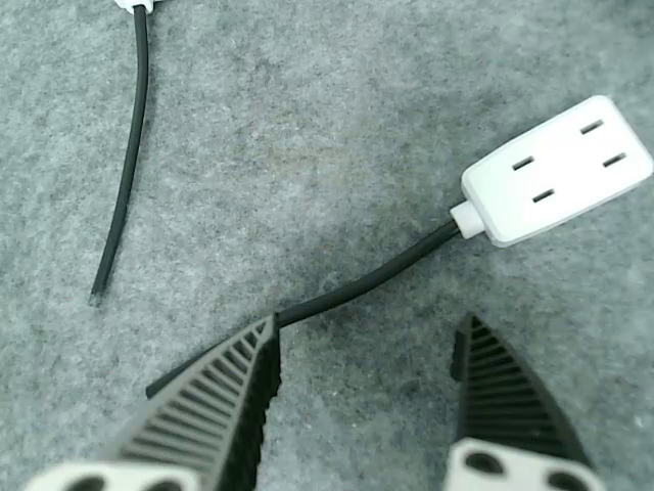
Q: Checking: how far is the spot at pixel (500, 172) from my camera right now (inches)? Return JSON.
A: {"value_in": 5.5}
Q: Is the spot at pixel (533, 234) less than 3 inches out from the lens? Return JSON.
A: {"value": false}
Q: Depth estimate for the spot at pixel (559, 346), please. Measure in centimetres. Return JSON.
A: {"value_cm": 14.6}
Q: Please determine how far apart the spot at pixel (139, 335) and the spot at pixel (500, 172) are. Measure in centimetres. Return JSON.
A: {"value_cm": 13.2}
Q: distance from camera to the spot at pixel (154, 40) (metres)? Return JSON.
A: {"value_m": 0.169}
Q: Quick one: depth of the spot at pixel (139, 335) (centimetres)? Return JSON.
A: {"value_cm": 16.5}
